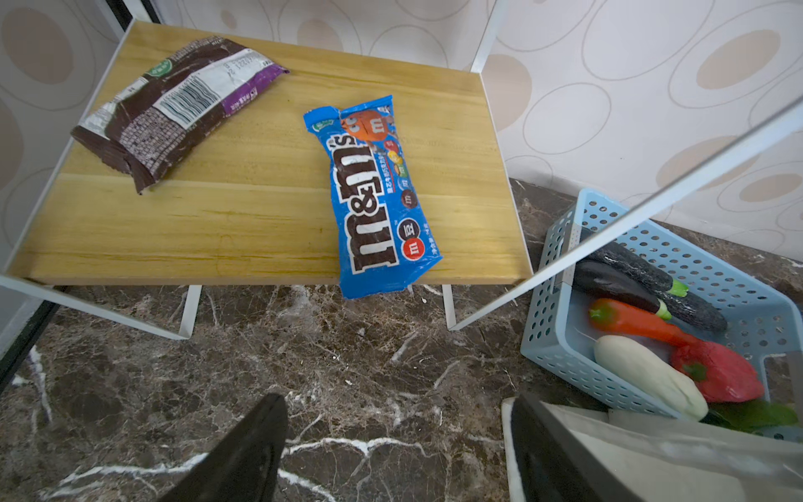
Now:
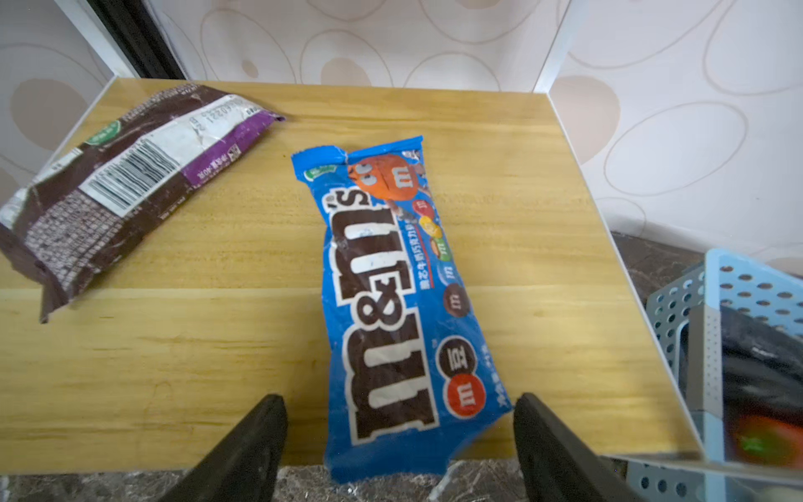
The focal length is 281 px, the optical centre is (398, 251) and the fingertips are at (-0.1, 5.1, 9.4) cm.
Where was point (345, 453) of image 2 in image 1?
[349, 278]
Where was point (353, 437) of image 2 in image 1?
[353, 270]
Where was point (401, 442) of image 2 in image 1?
[378, 272]
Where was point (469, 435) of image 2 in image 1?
[415, 269]
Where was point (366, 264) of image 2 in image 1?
[354, 179]
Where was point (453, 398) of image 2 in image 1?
[407, 250]
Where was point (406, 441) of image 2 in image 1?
[381, 272]
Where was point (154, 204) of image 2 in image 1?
[204, 123]
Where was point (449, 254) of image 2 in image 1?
[406, 173]
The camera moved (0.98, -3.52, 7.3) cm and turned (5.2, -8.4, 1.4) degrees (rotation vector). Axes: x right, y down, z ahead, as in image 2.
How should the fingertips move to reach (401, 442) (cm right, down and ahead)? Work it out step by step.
Match in image 1: (378, 272)
Lens distortion: small
Corrected for the turn = (378, 272) rotated by (-5.2, 8.4, -1.4) degrees = (420, 298)
Disparity in y = 298 - 442 = -144 px
Pixels from centre = 298 - 251 = 47 px
Depth = (focal length × move down - pixels from centre × move ahead) / disparity = (281 × (-3.52) - 47 × 7.3) / (-144) = (-989.12 - 343.1) / (-144) = -1332.22 / (-144) = 9.3 cm
Right of the camera ≈ 0.1 cm
Down from the camera ≈ 5.9 cm
Offset = (right, down, depth) - fingertips = (0.1, 5.9, 9.3) - (-0.1, 5.1, 9.4) = (0.2, 0.8, -0.1) cm
Between the fingers? yes
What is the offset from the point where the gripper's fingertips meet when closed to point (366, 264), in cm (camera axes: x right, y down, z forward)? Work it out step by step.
Match in image 1: (354, 179)
Lens distortion: small, but non-square pixels can throw off triangulation
Estimated depth ≈ 9.9 cm
Right of the camera = (x - centre x) × depth / focal length = (366 - 398) × 9.9 / 281 = -1.1 cm
Down from the camera = (y - centre y) × depth / focal length = (264 - 251) × 9.9 / 281 = 0.5 cm
Offset = (right, down, depth) - fingertips = (-1.1, 0.5, 9.9) - (-0.1, 5.1, 9.4) = (-1.0, -4.6, 0.5) cm
Between the fingers? no
